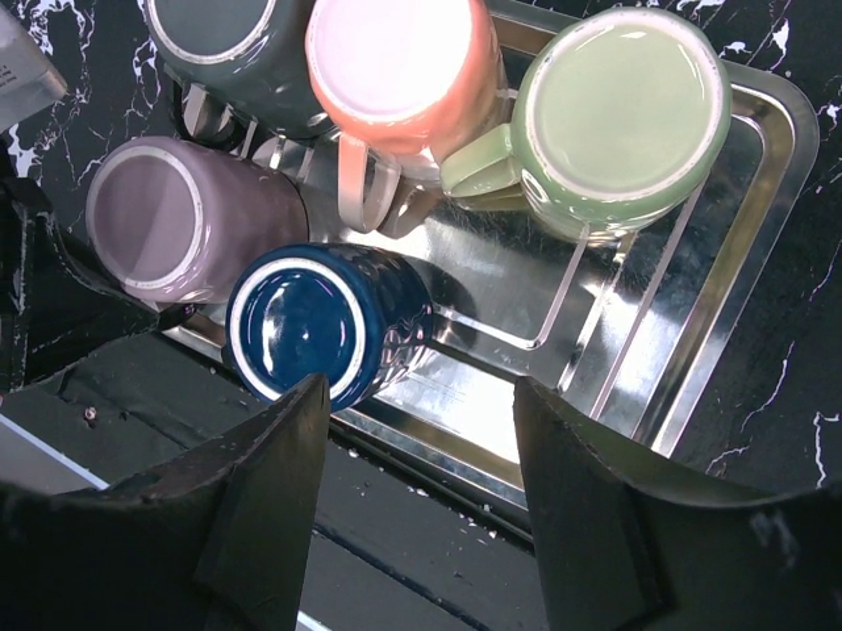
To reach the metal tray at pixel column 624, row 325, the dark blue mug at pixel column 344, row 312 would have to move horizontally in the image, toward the right.
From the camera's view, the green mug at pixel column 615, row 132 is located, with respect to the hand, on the right.
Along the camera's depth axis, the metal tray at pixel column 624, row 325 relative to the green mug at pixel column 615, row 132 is farther.
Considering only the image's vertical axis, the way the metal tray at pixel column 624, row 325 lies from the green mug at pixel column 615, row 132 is down.
